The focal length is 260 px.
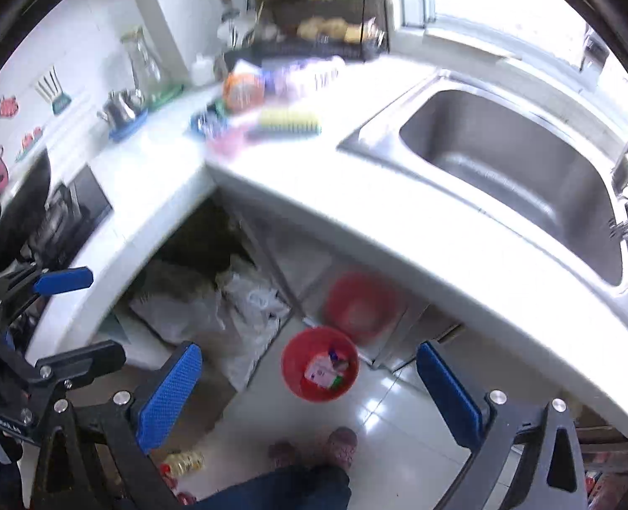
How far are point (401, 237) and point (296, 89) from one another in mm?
293

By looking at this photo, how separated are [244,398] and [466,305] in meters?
0.889

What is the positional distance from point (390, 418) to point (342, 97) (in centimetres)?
92.5

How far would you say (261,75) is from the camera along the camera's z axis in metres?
0.357

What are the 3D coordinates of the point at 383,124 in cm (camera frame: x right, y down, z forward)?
(9.1, -17.3, 29.5)

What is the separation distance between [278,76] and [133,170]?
1.002 feet

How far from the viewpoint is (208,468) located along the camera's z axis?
2.173 feet

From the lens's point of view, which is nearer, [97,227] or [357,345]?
[97,227]

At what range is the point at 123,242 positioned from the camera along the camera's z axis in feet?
0.856

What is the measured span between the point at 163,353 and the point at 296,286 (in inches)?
14.77

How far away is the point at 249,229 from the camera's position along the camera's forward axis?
483 millimetres

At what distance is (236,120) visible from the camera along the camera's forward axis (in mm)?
366

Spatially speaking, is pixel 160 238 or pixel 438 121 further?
pixel 438 121

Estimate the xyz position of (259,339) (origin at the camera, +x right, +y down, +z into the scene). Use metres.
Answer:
(-0.184, 0.281, 0.803)

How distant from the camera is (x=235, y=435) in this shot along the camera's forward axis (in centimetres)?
73.8

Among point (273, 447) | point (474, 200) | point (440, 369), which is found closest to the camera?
point (440, 369)

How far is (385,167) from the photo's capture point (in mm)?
249

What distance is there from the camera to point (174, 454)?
600mm

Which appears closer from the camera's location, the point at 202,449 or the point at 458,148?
the point at 458,148

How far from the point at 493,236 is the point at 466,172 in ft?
1.266

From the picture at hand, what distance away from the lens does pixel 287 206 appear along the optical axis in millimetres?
268

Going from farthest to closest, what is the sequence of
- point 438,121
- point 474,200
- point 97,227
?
point 438,121, point 97,227, point 474,200

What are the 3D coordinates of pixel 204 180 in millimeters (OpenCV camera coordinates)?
(-153, -106, 323)
